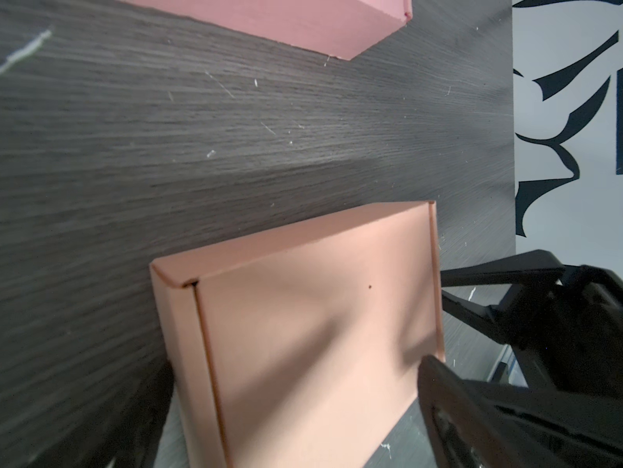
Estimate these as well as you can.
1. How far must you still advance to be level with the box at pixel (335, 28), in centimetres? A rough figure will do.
10
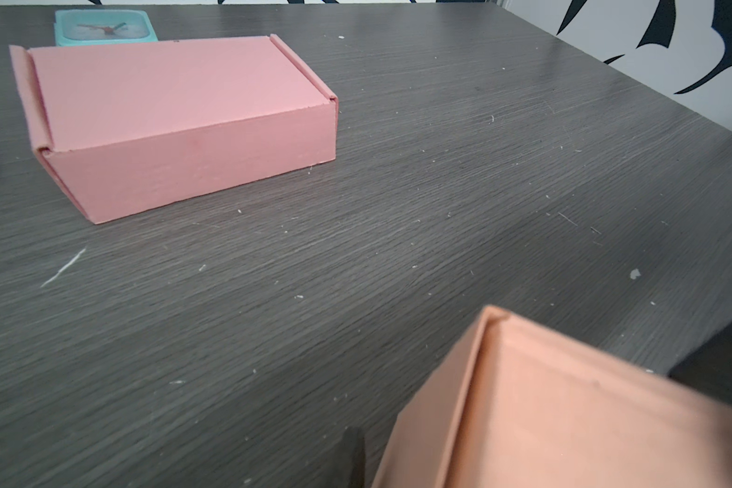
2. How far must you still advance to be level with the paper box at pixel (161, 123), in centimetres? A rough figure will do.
12
